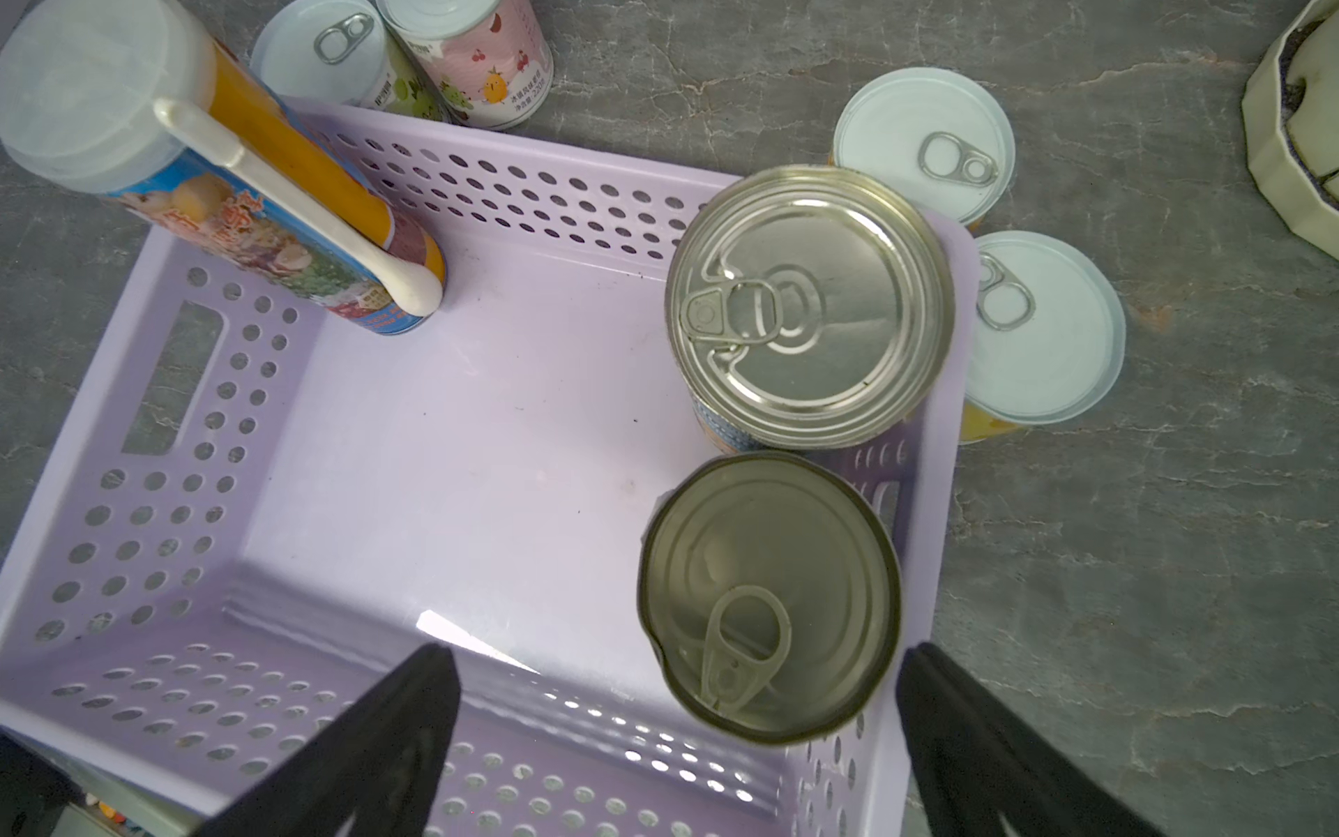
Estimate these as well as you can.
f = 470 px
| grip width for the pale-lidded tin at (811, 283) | 8.4 cm |
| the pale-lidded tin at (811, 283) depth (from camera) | 14.3 cm |
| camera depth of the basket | 25.9 cm |
